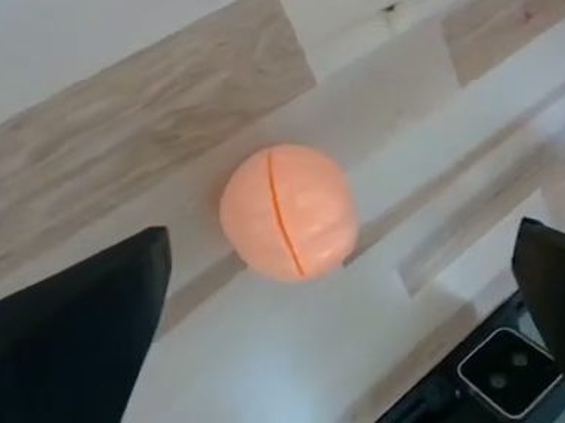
Gripper pointing at the peach-coloured toy fruit at pixel (287,213) with under 4 cm of offset from its axis?
Answer: yes
